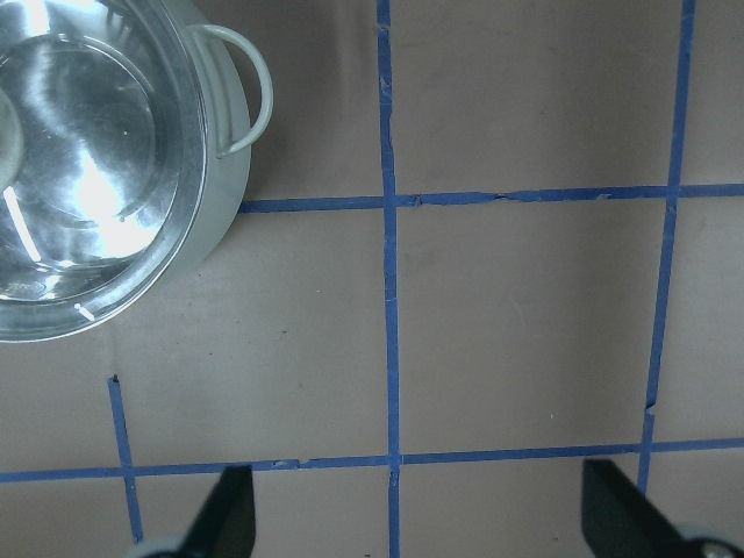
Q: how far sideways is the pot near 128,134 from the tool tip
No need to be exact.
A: For the pot near 128,134: 0.19 m to the left.
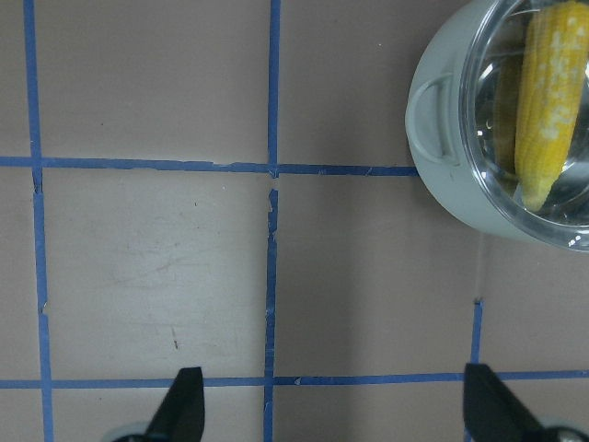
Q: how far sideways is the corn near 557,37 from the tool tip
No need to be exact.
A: For the corn near 557,37: 0.21 m to the right.
